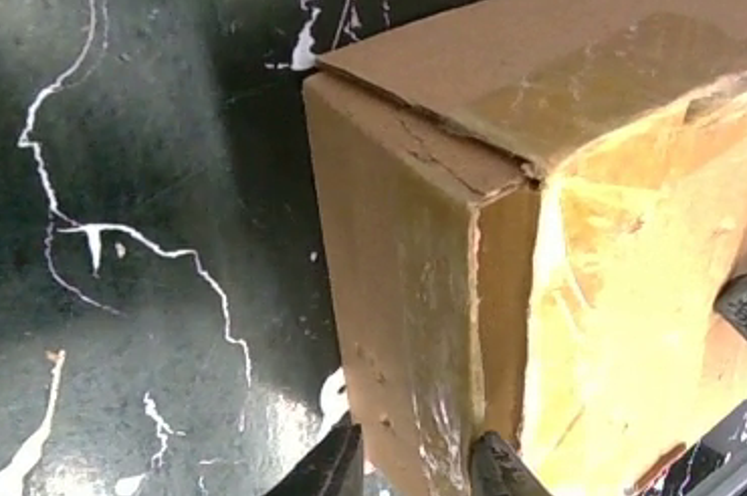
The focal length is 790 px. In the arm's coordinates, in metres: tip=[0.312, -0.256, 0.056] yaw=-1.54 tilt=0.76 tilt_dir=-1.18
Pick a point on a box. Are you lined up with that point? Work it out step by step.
Box: at (582, 194)
Going straight down, the gripper lands at: (276, 335)
Error right in the picture ≈ 0.021 m
Error up in the picture ≈ 0.050 m
Picture right, in the arm's axes = (cos(yaw), sin(yaw)) = (cos(-1.54), sin(-1.54)) = (0.031, -1.000)
Picture up, in the arm's axes = (-sin(yaw), cos(yaw)) = (1.000, 0.031)
Move = error right × picture right + error up × picture up = 0.021 × (0.031, -1.000) + 0.050 × (1.000, 0.031) = (0.051, -0.019) m
New position = tip + move = (0.312, -0.256) + (0.051, -0.019) = (0.363, -0.275) m
Length of the move = √(0.051² + (-0.019)²) = 0.054 m
Lined up (within 0.02 m)? 0.054 ≥ 0.02, so no
